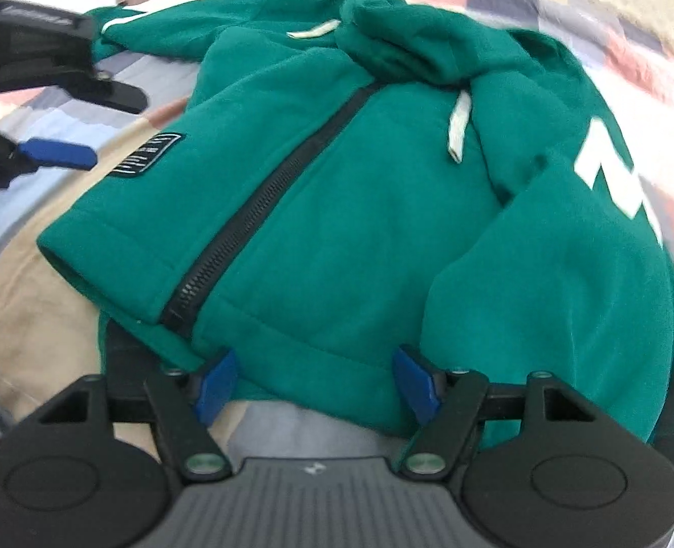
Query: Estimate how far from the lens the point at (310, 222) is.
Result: 0.201 meters
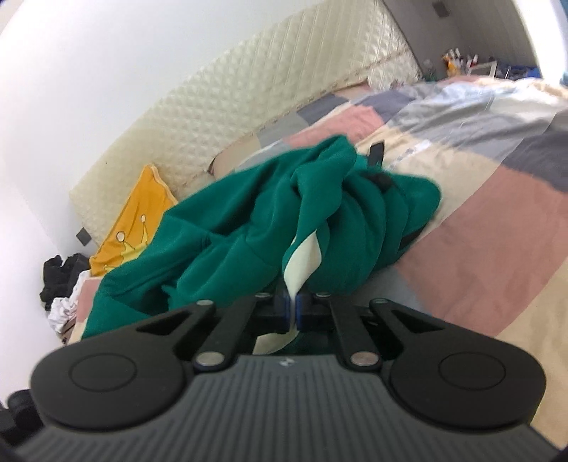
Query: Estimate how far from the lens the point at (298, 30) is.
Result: 0.851 meters
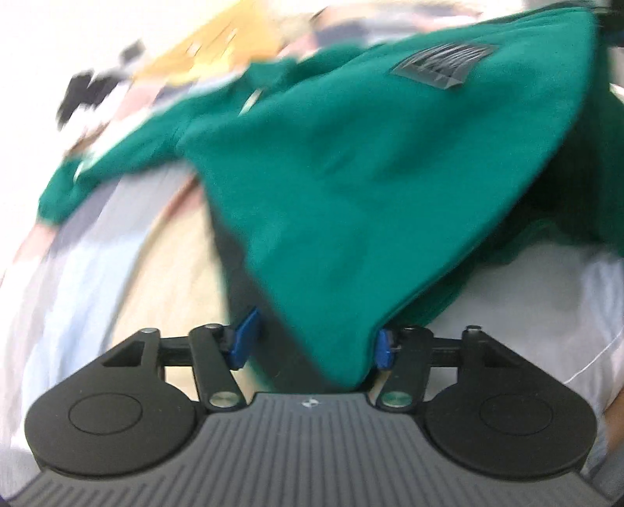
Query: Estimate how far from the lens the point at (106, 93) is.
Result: 0.977 meters
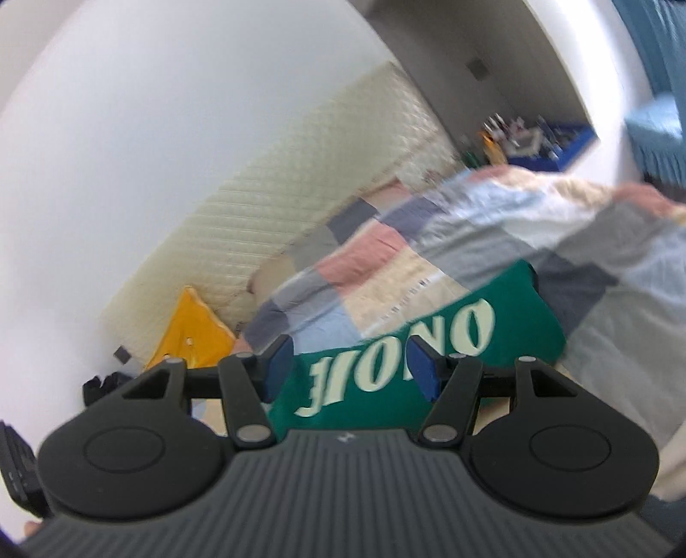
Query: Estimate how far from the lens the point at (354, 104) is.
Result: 1.098 meters
